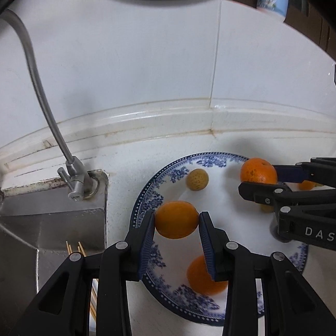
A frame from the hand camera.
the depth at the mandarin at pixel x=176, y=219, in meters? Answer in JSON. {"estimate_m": 0.107}
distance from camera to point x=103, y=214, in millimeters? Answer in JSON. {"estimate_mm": 206}
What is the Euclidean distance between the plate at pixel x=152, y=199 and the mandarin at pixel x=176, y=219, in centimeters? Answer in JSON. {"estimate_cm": 7.6}
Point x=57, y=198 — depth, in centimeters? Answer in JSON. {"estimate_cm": 21.1}
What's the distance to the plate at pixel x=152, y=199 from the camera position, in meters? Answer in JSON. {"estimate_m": 0.179}
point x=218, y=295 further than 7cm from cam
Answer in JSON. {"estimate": true}
